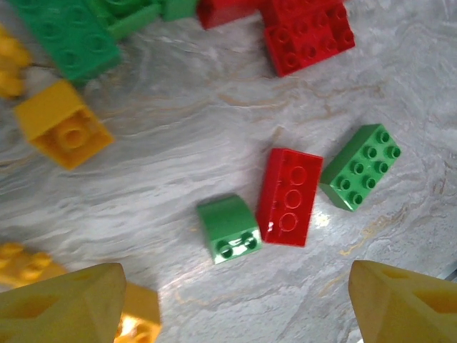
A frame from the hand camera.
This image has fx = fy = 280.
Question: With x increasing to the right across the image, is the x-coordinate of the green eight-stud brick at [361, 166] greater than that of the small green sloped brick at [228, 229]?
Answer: Yes

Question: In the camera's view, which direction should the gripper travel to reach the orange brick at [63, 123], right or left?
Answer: Left

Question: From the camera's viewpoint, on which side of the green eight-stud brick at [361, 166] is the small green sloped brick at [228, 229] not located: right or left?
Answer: Right

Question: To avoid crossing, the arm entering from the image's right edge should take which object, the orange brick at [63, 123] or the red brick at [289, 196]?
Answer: The red brick

